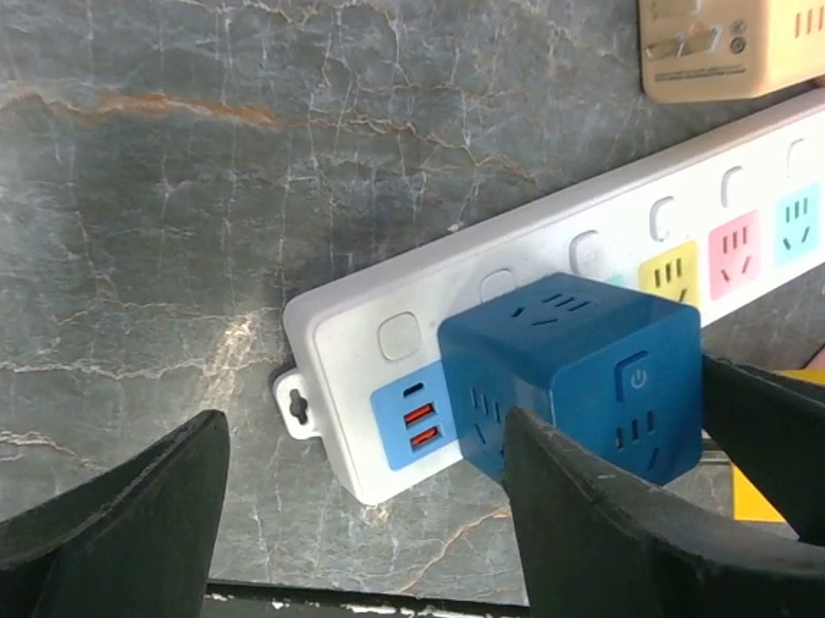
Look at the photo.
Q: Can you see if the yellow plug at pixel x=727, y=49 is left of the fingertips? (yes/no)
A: No.
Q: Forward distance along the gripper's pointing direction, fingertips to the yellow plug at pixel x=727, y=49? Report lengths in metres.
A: 0.144
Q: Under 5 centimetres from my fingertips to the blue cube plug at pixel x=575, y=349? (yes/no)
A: No.
